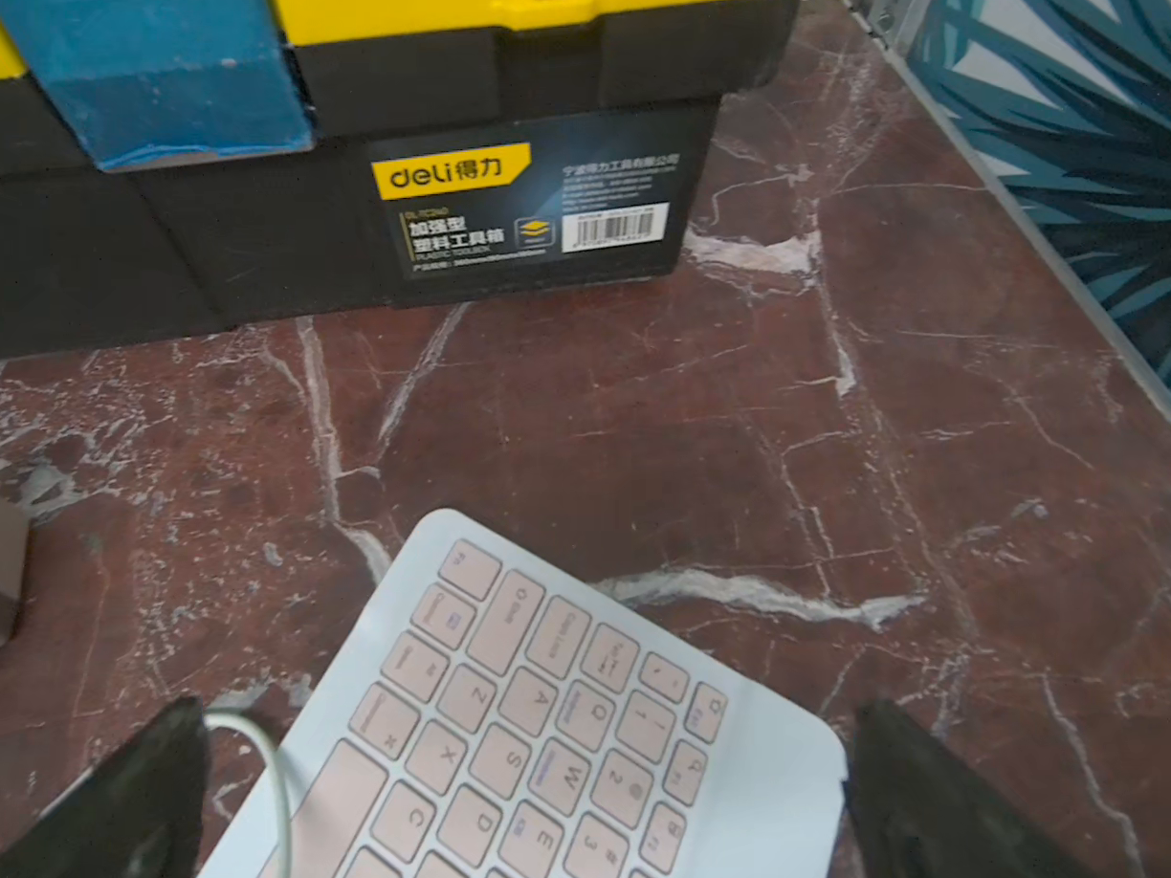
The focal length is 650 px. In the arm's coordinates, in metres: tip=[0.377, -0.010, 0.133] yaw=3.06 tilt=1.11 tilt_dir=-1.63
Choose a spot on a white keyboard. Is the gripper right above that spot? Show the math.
White keyboard: at (549, 782)
Spot straight below the gripper: (539, 806)
Gap right in the image ≈ 0.004 m
Gap up in the image ≈ 0.005 m
Image right, in the arm's axes = (cos(yaw), sin(yaw)) = (cos(3.06), sin(3.06)) = (-0.997, 0.082)
Image up, in the arm's axes = (-sin(yaw), cos(yaw)) = (-0.082, -0.997)
Move = gap right × image right + gap up × image up = 0.004 × (-0.997, 0.082) + 0.005 × (-0.082, -0.997) = (-0.004, -0.005) m
Goal = tip + move = (0.377, -0.010) + (-0.004, -0.005) = (0.373, -0.015) m
Distance to move = √((-0.004)² + (-0.005)²) = 0.006 m
Lined up (within 0.02 m)? 0.006 < 0.02, so yes
